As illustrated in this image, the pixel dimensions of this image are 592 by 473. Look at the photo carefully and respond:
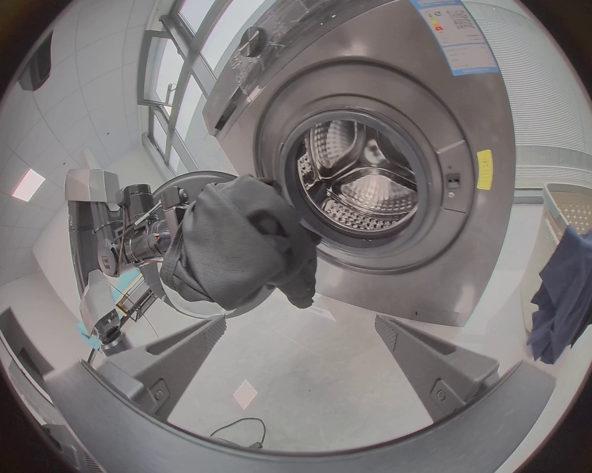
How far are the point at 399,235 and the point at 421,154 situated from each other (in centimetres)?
18.4

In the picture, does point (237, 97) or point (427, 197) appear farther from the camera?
point (237, 97)

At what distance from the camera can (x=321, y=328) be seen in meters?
0.565

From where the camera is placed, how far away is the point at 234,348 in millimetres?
653

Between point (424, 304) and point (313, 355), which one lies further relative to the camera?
point (313, 355)

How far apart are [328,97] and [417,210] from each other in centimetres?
22.7

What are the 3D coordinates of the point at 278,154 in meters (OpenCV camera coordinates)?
(-0.038, -0.173, 0.318)

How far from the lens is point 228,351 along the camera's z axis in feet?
2.125

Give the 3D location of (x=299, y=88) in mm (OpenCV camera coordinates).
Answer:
(4, -237, 199)

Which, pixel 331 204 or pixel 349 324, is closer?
pixel 349 324

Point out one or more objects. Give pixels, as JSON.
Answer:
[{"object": "thin dark cable", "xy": [247, 418]}]

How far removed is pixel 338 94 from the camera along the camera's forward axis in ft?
0.595

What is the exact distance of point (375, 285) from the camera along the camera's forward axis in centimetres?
40.8

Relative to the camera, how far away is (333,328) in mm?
542

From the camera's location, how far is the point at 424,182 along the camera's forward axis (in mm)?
188

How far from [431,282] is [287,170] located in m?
0.416

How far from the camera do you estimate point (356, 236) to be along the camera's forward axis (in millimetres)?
418

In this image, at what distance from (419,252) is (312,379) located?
1.653 ft
